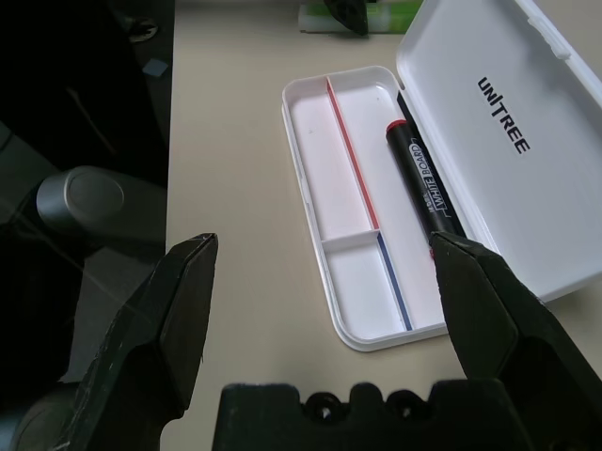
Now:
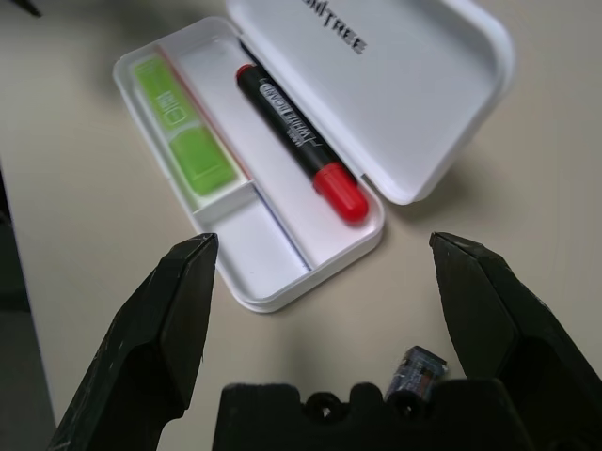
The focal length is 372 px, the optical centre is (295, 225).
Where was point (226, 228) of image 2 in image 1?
[341, 262]
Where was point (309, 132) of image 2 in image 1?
[443, 202]
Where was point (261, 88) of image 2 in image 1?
[411, 147]
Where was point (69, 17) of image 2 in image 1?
[255, 32]
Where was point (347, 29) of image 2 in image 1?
[515, 127]
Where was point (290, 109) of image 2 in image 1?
[430, 174]
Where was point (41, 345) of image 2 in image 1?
hidden
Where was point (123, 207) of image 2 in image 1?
[259, 213]
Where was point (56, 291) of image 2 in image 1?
hidden
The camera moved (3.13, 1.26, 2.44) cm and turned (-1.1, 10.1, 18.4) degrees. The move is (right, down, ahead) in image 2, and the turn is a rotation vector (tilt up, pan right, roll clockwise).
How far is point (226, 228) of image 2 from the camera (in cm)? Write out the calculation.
In image 1: (341, 262)
Lens distortion: small
With the camera's turn undone = (341, 262) rotated by (1.1, -10.1, -18.4) degrees = (284, 249)
Shift in x = 284 - 226 = 58 px
Pixels from centre = 284 - 295 = -11 px
Depth = (focal length × move right - pixels from centre × move ahead) / shift = (372 × 3.13 - (-11) × 2.44) / 58 = (1164.36 - (-26.84)) / 58 = 1191.2 / 58 = 20.5 cm
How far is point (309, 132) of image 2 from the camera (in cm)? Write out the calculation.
In image 1: (443, 202)
Lens distortion: small
With the camera's turn undone = (443, 202) rotated by (1.1, -10.1, -18.4) degrees = (358, 163)
Shift in x = 358 - 309 = 49 px
Pixels from centre = 358 - 295 = 63 px
Depth = (focal length × move right - pixels from centre × move ahead) / shift = (372 × 3.13 - 63 × 2.44) / 49 = (1164.36 - 153.72) / 49 = 1010.64 / 49 = 20.6 cm
